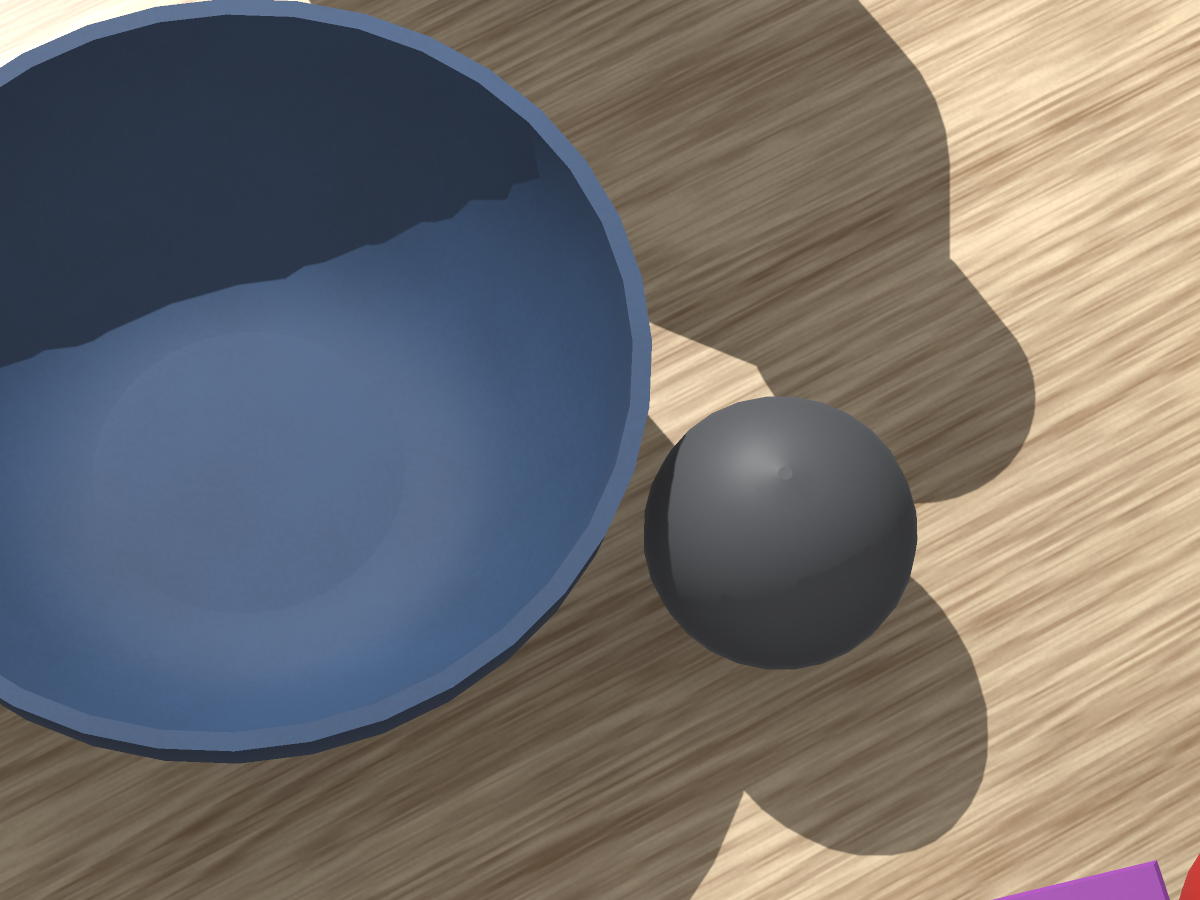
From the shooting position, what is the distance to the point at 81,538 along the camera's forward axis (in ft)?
2.267

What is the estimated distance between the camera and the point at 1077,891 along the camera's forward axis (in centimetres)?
59.0

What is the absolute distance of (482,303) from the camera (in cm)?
70.0

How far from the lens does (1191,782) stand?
0.677 m

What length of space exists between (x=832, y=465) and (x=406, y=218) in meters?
0.093

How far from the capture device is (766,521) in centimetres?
65.1

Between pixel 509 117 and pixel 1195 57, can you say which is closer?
pixel 509 117

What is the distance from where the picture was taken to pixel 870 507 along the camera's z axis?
656 mm

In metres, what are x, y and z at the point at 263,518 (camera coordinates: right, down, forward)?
(-0.054, 0.011, 0.693)

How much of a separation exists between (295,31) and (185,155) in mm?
31

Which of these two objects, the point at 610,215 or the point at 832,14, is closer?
the point at 610,215

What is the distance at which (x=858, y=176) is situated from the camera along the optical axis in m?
0.725

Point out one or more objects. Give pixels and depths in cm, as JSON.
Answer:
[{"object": "ball", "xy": [780, 532], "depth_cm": 65.1}]

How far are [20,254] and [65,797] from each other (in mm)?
90

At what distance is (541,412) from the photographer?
689 mm

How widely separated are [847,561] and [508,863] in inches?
2.86

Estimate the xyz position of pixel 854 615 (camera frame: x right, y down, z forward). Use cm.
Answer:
(3.9, 2.5, 65.9)
